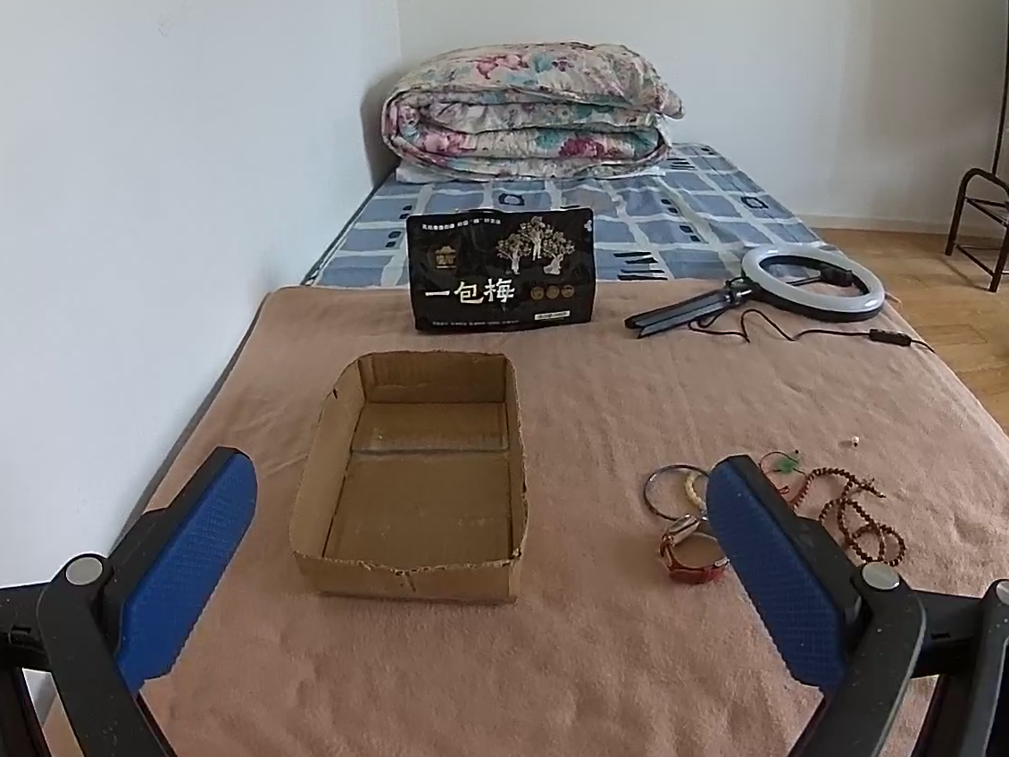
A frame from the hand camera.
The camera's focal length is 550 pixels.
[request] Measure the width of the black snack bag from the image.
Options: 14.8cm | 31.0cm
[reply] 14.8cm
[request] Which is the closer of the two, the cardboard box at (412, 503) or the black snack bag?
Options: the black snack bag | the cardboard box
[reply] the cardboard box
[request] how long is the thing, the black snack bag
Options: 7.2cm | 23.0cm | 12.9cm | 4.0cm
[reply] 23.0cm
